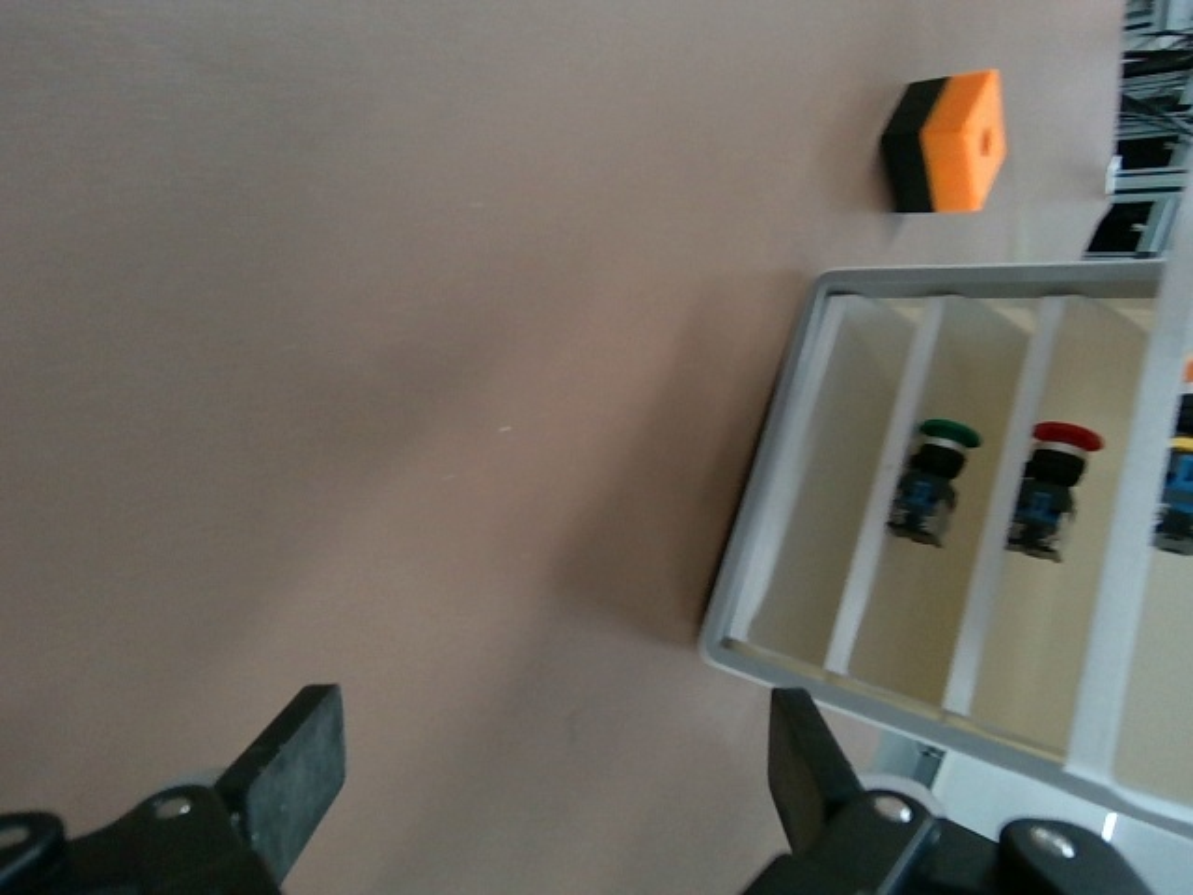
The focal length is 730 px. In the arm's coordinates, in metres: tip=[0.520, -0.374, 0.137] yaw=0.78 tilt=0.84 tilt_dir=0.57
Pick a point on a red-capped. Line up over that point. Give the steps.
Red-capped: at (1067, 433)
Where the gripper would land: (279, 569)
Gap right in the picture ~ 0.387 m
Gap up in the picture ~ 0.005 m
Picture right, in the arm's axes = (cos(yaw), sin(yaw)) = (cos(0.78), sin(0.78)) = (0.711, 0.703)
Picture up, in the arm's axes = (-sin(yaw), cos(yaw)) = (-0.703, 0.711)
Move = gap right * picture right + gap up * picture up = 0.387 * (0.711, 0.703) + 0.005 * (-0.703, 0.711) = (0.272, 0.276) m
New position = tip + move = (0.520, -0.374) + (0.272, 0.276) = (0.792, -0.098) m
Distance to move = sqrt(0.272**2 + 0.276**2) = 0.388 m
Lined up before moving (within 0.02 m)? 0.388 >= 0.02, so no
